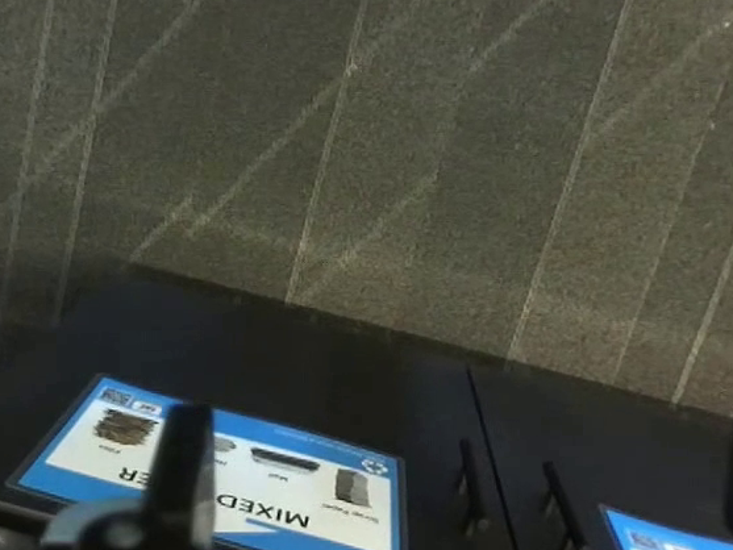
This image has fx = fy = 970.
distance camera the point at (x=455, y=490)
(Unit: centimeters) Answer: 84.4 centimeters from the camera.
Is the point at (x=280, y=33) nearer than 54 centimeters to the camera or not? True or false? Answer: False
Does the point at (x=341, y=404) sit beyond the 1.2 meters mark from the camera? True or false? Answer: False
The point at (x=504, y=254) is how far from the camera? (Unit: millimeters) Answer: 1273 millimeters or so.
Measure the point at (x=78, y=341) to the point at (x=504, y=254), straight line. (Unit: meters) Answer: They're about 0.578 meters apart.
